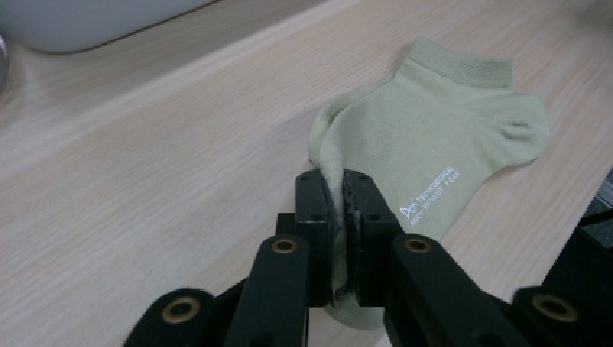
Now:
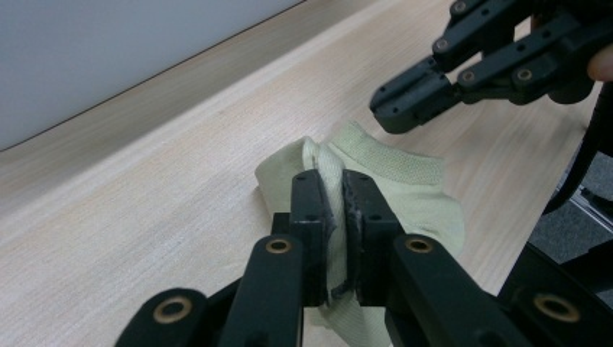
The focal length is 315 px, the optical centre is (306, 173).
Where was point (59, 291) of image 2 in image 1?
[144, 179]
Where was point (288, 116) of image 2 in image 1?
[355, 45]
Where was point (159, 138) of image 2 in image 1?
[232, 53]
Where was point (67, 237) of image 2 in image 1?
[148, 132]
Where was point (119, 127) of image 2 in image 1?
[193, 40]
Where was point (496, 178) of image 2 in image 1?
[567, 121]
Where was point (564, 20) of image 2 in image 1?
out of view
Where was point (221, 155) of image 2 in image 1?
[292, 73]
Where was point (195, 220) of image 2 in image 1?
[270, 129]
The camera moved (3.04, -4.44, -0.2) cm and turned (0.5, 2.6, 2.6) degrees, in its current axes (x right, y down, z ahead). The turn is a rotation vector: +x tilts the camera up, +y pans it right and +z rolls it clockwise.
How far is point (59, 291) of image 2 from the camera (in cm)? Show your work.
Match in image 1: (144, 179)
Lens distortion: small
With the camera's turn undone = (144, 179) rotated by (-0.5, -2.6, -2.6) degrees = (126, 190)
Shift in y = 190 − 291 = -101 px
Pixels from centre = 190 − 173 = 17 px
Depth = (focal length × move down − pixels from centre × move ahead) / shift = (315 × (-4.44) − 17 × (-0.2)) / (-101) = (-1398.6 − (-3.4)) / (-101) = -1395.2 / (-101) = 13.8 cm
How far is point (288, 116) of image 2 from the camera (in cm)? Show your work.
Match in image 1: (355, 45)
Lens distortion: small
With the camera's turn undone = (355, 45) rotated by (-0.5, -2.6, -2.6) degrees = (335, 47)
Shift in y = 47 − 116 = -69 px
Pixels from centre = 47 − 173 = -126 px
Depth = (focal length × move down − pixels from centre × move ahead) / shift = (315 × (-4.44) − (-126) × (-0.2)) / (-69) = (-1398.6 − 25.2) / (-69) = -1423.8 / (-69) = 20.6 cm
